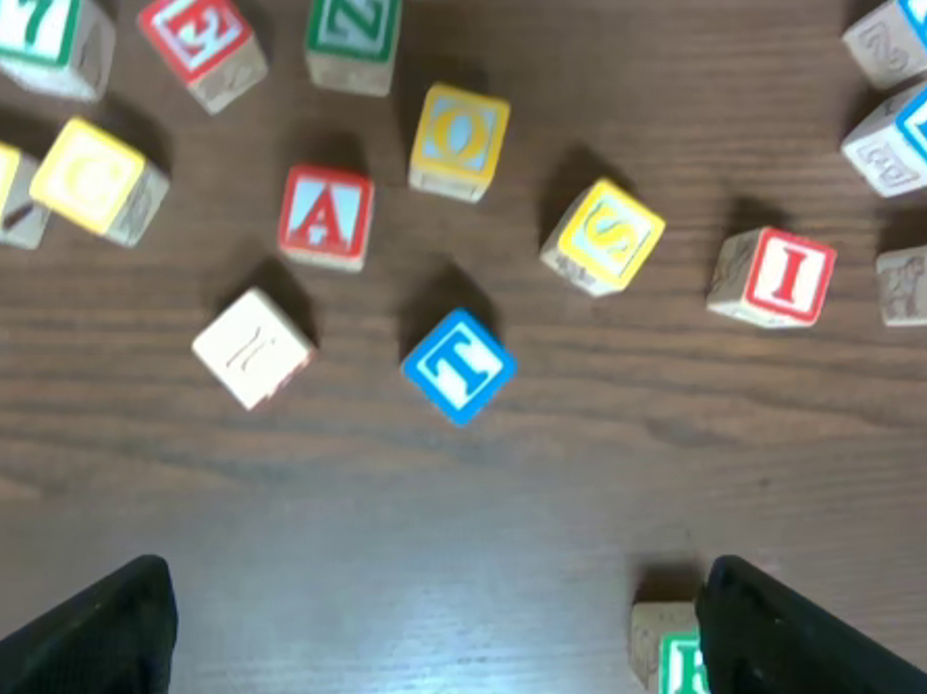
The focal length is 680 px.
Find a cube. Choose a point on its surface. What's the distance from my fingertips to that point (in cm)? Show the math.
Where the fingertips would meet: pixel (424, 596), depth ~ 9.5 cm
Cube: pixel (325, 215), depth ~ 23.3 cm
Ahead = object depth - fingertip depth = 23.3 - 9.5 = 13.8 cm
Right of the fingertips ~ -3.6 cm
Down from the fingertips ~ -8.3 cm
Total distance = sqrt(ahead**2 + right**2 + down**2) = sqrt(13.8**2 + (-3.6)**2 + (-8.3)**2) = 16.5 cm
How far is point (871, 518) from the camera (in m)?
0.281
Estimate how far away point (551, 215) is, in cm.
26.9
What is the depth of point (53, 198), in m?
0.227
